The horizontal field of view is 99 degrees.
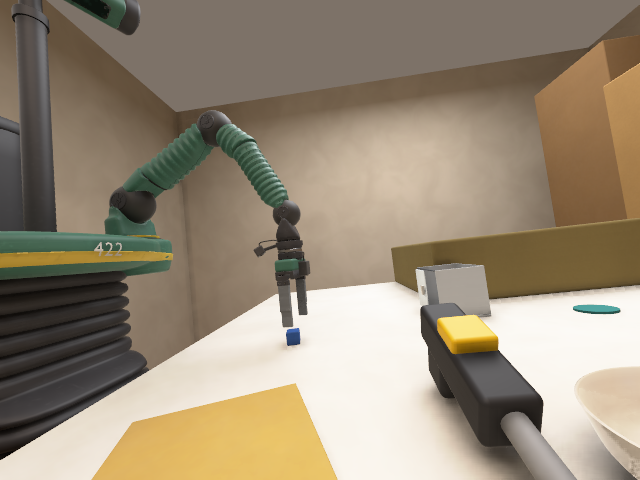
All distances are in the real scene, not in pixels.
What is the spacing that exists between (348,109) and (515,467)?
3.20 metres

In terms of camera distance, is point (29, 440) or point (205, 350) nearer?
point (29, 440)

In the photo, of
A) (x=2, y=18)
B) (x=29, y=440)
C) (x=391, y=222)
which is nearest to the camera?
(x=29, y=440)

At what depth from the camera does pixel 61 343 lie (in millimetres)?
523

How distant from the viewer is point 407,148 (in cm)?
291.1

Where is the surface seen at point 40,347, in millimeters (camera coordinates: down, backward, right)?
(196, -494, -509)

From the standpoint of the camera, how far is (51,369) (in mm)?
497

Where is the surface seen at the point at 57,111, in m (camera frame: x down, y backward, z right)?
(-0.828, -1.749, -1.692)

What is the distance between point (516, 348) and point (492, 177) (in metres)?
2.86

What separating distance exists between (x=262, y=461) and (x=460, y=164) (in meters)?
3.17

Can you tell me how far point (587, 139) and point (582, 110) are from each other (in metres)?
0.19

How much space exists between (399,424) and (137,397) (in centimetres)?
44.6

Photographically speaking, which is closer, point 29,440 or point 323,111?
point 29,440

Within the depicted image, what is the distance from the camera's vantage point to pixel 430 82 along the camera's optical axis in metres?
2.93

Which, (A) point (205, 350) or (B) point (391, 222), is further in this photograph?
(B) point (391, 222)

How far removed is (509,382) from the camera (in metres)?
0.25

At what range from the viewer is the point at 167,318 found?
2.58 metres

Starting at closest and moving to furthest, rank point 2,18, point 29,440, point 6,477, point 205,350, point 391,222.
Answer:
1. point 6,477
2. point 29,440
3. point 205,350
4. point 2,18
5. point 391,222

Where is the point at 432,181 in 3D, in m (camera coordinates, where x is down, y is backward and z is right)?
(-0.619, -2.871, 1.191)

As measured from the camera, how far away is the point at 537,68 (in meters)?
2.85

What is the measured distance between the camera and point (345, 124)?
9.770ft

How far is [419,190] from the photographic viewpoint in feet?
9.44

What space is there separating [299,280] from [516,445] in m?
0.57
